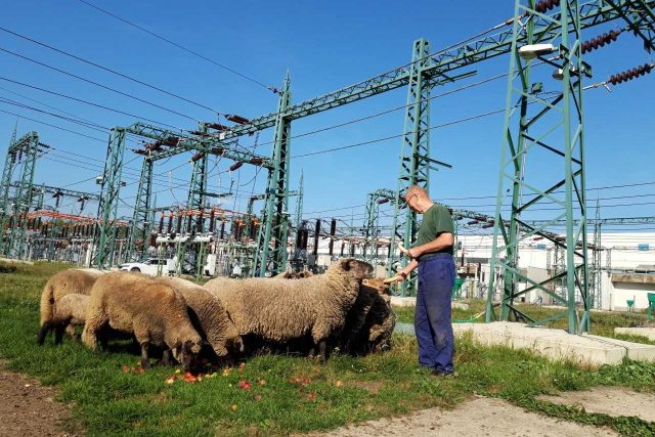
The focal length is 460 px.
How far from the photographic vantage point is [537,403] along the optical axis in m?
4.16

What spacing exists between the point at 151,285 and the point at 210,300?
71cm

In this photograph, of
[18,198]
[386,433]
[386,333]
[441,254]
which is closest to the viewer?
[386,433]

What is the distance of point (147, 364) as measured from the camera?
500 cm

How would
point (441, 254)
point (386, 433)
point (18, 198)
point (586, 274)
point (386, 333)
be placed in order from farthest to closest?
point (18, 198), point (586, 274), point (386, 333), point (441, 254), point (386, 433)

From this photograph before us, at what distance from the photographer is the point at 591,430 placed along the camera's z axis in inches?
142

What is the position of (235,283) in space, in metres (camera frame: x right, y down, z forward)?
(-1.19, 0.85, 5.98)

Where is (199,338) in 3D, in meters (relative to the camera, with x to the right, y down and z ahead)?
(-1.35, 1.26, 4.84)

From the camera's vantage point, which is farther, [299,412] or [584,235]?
[584,235]

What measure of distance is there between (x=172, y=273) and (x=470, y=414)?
3137 cm

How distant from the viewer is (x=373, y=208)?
39.0m

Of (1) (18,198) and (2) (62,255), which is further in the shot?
(2) (62,255)

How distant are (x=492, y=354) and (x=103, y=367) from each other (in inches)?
197

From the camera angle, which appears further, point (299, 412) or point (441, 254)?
point (441, 254)

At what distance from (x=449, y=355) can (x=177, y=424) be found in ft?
9.92

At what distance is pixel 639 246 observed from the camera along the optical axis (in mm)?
51156

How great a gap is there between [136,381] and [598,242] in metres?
43.8

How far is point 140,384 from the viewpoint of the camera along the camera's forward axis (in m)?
4.35

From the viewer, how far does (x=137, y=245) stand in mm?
48750

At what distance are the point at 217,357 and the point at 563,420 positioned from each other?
3.54m

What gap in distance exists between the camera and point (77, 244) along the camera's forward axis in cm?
5375

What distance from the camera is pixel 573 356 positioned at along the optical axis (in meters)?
6.34

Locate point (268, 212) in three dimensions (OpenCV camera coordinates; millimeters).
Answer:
(-2949, -308, 23016)
